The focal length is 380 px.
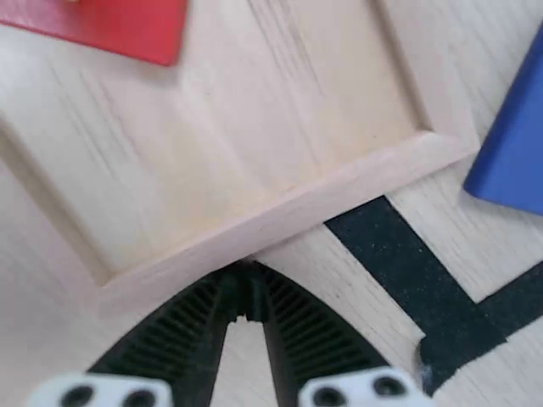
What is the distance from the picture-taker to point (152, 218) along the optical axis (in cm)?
11.0

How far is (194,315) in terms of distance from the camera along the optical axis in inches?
3.74

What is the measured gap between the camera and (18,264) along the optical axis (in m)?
0.118

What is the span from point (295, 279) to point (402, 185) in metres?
0.043

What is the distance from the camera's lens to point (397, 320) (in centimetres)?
12.8

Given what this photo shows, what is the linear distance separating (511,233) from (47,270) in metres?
0.140

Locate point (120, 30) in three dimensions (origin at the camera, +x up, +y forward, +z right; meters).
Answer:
(0.039, 0.089, -0.034)

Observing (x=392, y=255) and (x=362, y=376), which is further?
(x=392, y=255)

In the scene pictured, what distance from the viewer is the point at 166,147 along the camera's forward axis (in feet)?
0.332

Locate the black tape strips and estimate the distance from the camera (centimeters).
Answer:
(399, 255), 11.7 centimeters

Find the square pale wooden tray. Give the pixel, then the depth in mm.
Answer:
[280, 213], 110 mm

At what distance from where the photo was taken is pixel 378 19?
3.46 inches

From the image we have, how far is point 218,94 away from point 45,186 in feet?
0.180

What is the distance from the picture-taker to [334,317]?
9.3 cm

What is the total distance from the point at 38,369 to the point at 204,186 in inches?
3.77

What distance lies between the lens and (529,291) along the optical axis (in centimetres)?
12.3

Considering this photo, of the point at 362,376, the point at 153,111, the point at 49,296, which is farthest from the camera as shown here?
the point at 49,296

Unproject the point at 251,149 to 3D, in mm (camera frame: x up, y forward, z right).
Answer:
(13, 101, -4)

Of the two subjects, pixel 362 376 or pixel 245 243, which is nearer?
pixel 362 376
